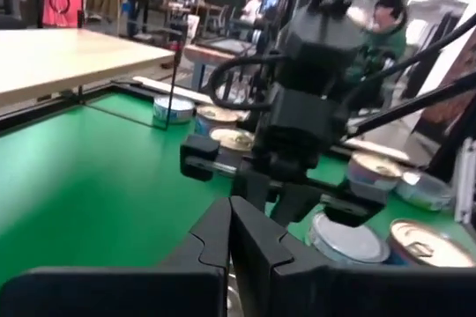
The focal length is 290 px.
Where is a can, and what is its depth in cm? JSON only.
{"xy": [421, 246], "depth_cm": 31.0}
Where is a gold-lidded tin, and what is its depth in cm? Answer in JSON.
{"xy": [214, 117], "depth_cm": 55.4}
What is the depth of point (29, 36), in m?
0.417
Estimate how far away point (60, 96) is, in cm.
57.2
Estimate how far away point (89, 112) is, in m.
0.571
